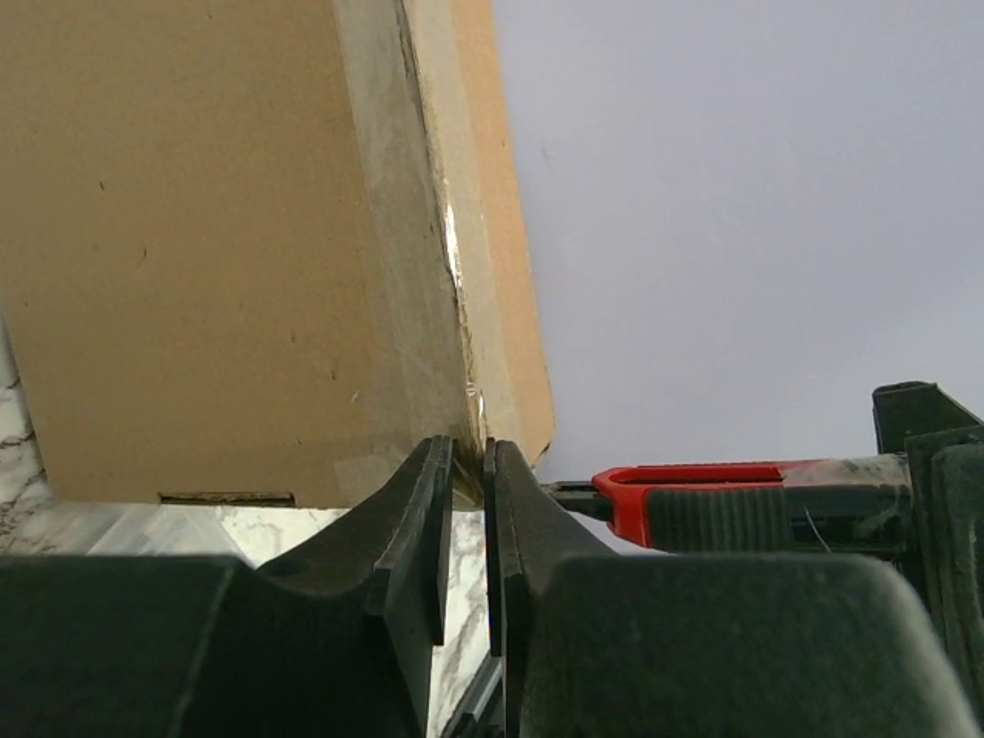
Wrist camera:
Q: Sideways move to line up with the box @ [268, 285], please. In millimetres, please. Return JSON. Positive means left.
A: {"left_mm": 58}
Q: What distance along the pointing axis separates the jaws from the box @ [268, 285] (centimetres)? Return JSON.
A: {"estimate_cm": 4.8}
